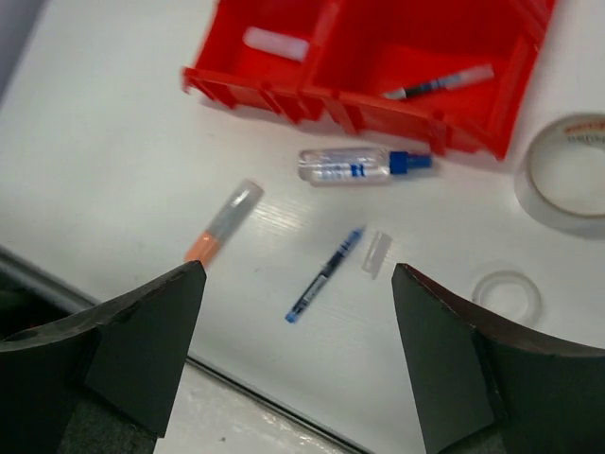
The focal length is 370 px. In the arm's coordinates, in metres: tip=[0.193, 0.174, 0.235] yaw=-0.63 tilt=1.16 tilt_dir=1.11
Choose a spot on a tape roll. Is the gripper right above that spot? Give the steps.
Tape roll: at (560, 180)
Where the gripper would land: (390, 300)
Gap right in the picture ≈ 0.151 m
Gap up in the picture ≈ 0.098 m
Picture right, in the arm's axes = (cos(yaw), sin(yaw)) = (cos(-0.63), sin(-0.63)) = (0.808, -0.589)
Picture up, in the arm's axes = (-sin(yaw), cos(yaw)) = (0.589, 0.808)
Move = gap right * picture right + gap up * picture up = 0.151 * (0.808, -0.589) + 0.098 * (0.589, 0.808) = (0.180, -0.010) m
Goal = tip + move = (0.193, 0.174) + (0.180, -0.010) = (0.373, 0.164) m
Distance to move = sqrt(0.180^2 + (-0.010)^2) = 0.180 m
Lined up (within 0.02 m)? 0.180 >= 0.02, so no
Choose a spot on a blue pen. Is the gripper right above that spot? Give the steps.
Blue pen: at (331, 267)
Where the gripper would land: (390, 300)
Gap right in the picture ≈ -0.055 m
Gap up in the picture ≈ 0.033 m
Picture right, in the arm's axes = (cos(yaw), sin(yaw)) = (cos(-0.63), sin(-0.63)) = (0.808, -0.589)
Picture up, in the arm's axes = (-sin(yaw), cos(yaw)) = (0.589, 0.808)
Move = gap right * picture right + gap up * picture up = -0.055 * (0.808, -0.589) + 0.033 * (0.589, 0.808) = (-0.025, 0.059) m
Goal = tip + move = (0.193, 0.174) + (-0.025, 0.059) = (0.168, 0.233) m
Distance to move = sqrt((-0.025)^2 + 0.059^2) = 0.064 m
Lined up (within 0.02 m)? 0.064 >= 0.02, so no
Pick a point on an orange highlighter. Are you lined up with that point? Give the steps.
Orange highlighter: at (247, 196)
Where the gripper would land: (390, 300)
Gap right in the picture ≈ -0.148 m
Gap up in the picture ≈ 0.115 m
Picture right, in the arm's axes = (cos(yaw), sin(yaw)) = (cos(-0.63), sin(-0.63)) = (0.808, -0.589)
Picture up, in the arm's axes = (-sin(yaw), cos(yaw)) = (0.589, 0.808)
Move = gap right * picture right + gap up * picture up = -0.148 * (0.808, -0.589) + 0.115 * (0.589, 0.808) = (-0.052, 0.180) m
Goal = tip + move = (0.193, 0.174) + (-0.052, 0.180) = (0.141, 0.354) m
Distance to move = sqrt((-0.052)^2 + 0.180^2) = 0.187 m
Lined up (within 0.02 m)? 0.187 >= 0.02, so no
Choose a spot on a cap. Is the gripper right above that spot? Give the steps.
Cap: at (402, 161)
Where the gripper would land: (390, 300)
Gap right in the picture ≈ 0.022 m
Gap up in the picture ≈ 0.124 m
Picture right, in the arm's axes = (cos(yaw), sin(yaw)) = (cos(-0.63), sin(-0.63)) = (0.808, -0.589)
Picture up, in the arm's axes = (-sin(yaw), cos(yaw)) = (0.589, 0.808)
Move = gap right * picture right + gap up * picture up = 0.022 * (0.808, -0.589) + 0.124 * (0.589, 0.808) = (0.091, 0.087) m
Goal = tip + move = (0.193, 0.174) + (0.091, 0.087) = (0.284, 0.261) m
Distance to move = sqrt(0.091^2 + 0.087^2) = 0.126 m
Lined up (within 0.02 m)? 0.126 >= 0.02, so no
